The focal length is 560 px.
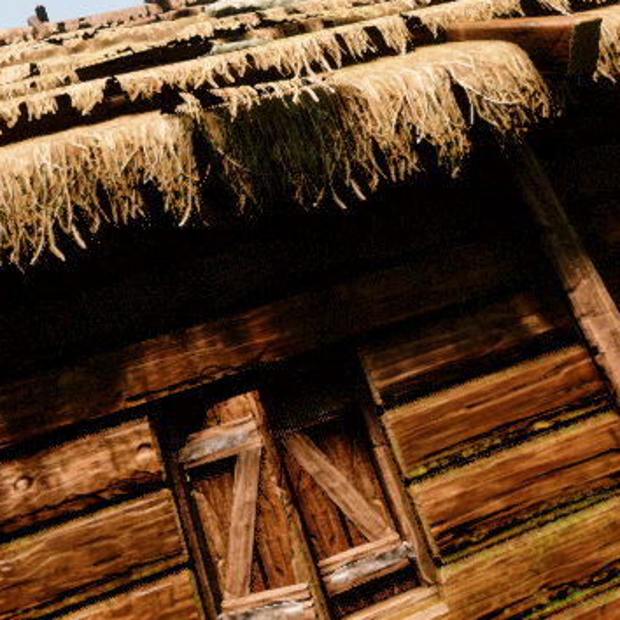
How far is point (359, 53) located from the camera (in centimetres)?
351

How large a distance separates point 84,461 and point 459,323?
6.84ft

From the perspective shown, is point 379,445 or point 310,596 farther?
point 379,445

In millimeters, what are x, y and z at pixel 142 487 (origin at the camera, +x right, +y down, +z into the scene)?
(-817, 840, 2721)

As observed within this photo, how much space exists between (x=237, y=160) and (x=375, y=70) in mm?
1073

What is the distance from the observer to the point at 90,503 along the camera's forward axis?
2654 millimetres

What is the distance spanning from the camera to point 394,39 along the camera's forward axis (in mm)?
3598

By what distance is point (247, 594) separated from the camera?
2781 mm

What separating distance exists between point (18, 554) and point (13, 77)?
12.3ft

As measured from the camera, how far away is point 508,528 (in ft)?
10.1

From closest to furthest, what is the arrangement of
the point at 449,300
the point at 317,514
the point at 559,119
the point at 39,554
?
the point at 39,554 < the point at 317,514 < the point at 449,300 < the point at 559,119

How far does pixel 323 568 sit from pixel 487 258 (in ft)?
6.14

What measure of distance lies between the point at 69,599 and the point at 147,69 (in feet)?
9.71

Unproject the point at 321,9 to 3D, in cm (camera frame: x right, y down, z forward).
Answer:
(10, -287, 510)

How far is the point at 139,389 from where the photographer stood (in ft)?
9.11

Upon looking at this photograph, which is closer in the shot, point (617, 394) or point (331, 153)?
point (331, 153)

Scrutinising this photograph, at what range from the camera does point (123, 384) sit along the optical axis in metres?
2.76

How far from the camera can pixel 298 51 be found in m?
3.44

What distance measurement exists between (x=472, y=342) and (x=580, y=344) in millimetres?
636

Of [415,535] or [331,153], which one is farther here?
[415,535]

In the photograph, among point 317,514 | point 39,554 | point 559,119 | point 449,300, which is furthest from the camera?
point 559,119

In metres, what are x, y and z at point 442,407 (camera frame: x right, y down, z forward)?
(0.66, 0.48, 3.13)

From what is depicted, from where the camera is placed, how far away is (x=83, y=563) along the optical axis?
2.60 m
